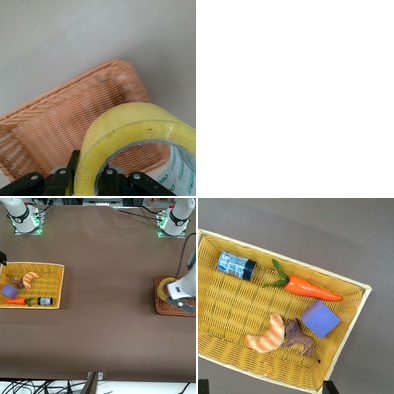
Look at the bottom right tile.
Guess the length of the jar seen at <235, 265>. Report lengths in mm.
82 millimetres.

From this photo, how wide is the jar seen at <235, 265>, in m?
0.046 metres.

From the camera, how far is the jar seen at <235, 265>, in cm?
42.4 centimetres.

